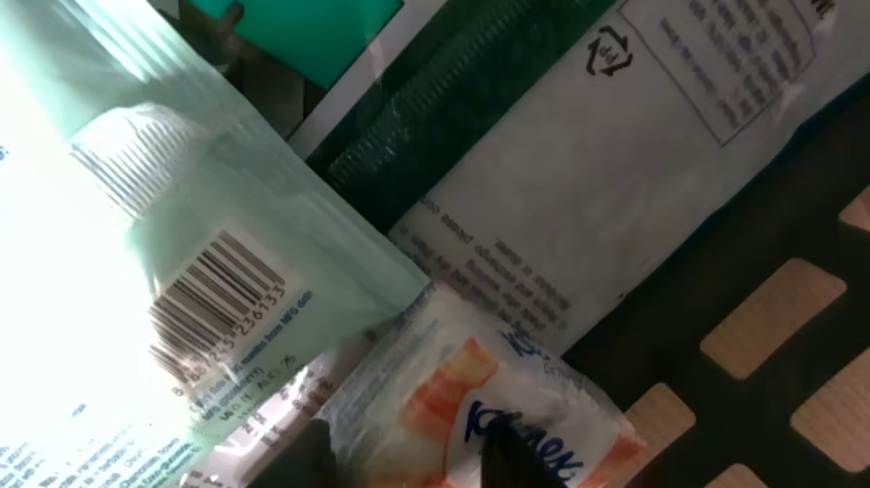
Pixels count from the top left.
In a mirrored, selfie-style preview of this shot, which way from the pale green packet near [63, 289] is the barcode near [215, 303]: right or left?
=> Left.
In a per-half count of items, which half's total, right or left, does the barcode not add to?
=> Right.
